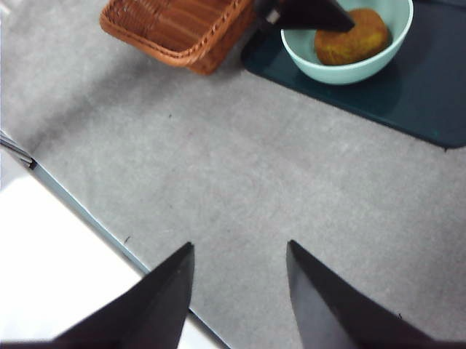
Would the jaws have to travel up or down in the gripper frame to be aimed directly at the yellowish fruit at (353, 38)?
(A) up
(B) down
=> (A)
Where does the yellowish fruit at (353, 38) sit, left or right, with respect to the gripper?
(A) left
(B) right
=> (B)
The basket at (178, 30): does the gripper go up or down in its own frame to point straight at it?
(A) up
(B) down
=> (A)
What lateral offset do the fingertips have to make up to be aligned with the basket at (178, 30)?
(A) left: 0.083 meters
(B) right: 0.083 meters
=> (A)
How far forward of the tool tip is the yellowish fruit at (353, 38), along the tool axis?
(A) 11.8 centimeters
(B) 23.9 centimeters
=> (B)
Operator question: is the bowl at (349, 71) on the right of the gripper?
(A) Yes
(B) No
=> (A)
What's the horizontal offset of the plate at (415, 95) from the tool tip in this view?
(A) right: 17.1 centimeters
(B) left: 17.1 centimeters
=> (A)
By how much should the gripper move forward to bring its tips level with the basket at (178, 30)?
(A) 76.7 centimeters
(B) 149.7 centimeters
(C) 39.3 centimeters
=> (C)
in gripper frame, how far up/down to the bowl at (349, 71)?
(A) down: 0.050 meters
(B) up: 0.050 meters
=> (B)
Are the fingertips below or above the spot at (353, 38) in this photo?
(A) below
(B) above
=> (A)
